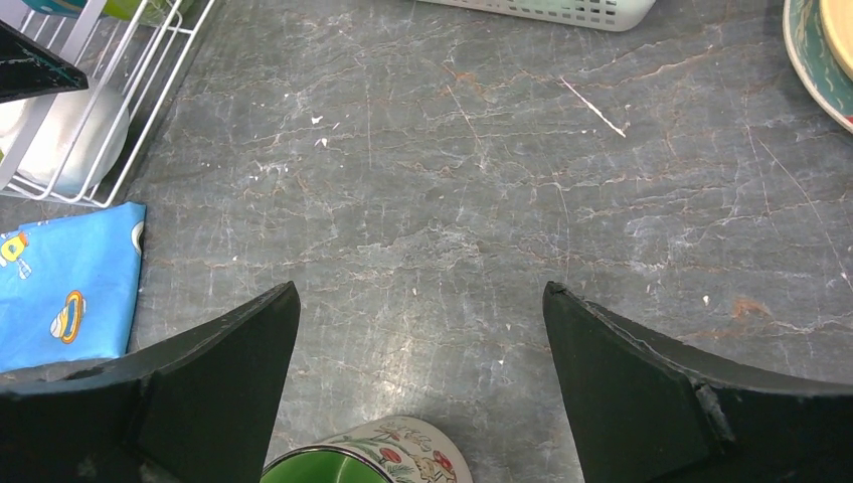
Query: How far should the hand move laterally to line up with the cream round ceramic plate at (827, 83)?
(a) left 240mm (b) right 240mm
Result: (b)
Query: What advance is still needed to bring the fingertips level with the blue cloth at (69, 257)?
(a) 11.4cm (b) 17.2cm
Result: (b)
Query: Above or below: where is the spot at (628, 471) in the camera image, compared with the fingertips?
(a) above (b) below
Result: (b)
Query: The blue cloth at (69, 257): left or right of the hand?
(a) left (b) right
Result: (a)
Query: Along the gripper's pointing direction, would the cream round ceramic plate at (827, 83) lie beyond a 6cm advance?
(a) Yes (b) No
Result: (a)
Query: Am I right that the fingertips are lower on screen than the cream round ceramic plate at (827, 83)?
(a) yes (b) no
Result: (a)
